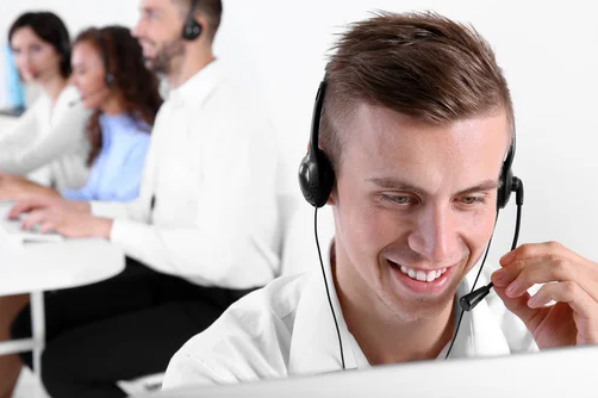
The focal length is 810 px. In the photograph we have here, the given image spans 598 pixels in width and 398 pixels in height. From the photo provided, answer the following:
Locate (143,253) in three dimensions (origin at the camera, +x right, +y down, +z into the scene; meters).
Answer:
(-0.30, 0.10, 1.56)

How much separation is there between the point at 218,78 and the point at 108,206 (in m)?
0.42

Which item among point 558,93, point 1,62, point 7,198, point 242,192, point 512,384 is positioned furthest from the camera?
point 1,62

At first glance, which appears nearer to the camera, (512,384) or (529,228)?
(512,384)

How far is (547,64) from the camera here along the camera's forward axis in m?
1.10

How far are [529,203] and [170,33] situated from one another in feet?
2.88

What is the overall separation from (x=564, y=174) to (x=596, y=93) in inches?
4.8

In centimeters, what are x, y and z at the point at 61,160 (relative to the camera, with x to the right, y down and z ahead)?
(-66, -11, 227)

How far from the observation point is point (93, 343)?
1.52 m

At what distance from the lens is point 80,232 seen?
1578 millimetres

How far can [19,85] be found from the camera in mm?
2546

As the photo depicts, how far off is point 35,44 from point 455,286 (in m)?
1.90

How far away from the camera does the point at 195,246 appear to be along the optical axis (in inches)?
59.2

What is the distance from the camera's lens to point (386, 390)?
33 centimetres

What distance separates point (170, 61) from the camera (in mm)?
1743

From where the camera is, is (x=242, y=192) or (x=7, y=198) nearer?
(x=242, y=192)

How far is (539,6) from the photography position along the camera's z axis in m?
1.08

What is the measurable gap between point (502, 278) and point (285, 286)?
0.22 meters

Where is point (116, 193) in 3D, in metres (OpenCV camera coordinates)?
(-0.44, -0.01, 1.97)

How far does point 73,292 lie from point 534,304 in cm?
124

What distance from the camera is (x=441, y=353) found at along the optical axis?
838 millimetres

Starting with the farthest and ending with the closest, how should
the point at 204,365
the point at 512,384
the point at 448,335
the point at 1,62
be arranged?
the point at 1,62
the point at 448,335
the point at 204,365
the point at 512,384
